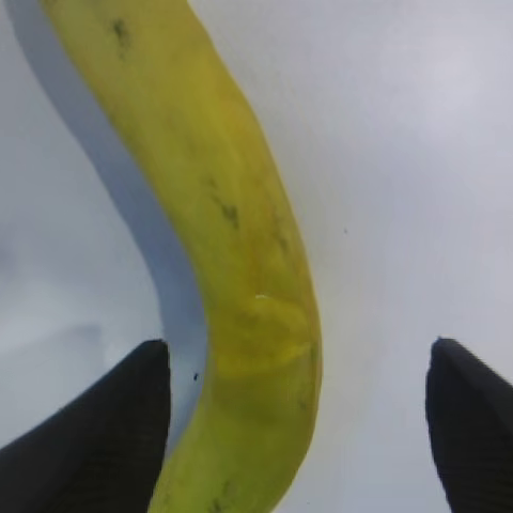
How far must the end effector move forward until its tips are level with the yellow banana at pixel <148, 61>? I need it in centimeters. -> Approx. 3.0 cm.
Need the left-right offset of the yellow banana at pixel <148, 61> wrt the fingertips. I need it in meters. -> From here, 0.036 m left.
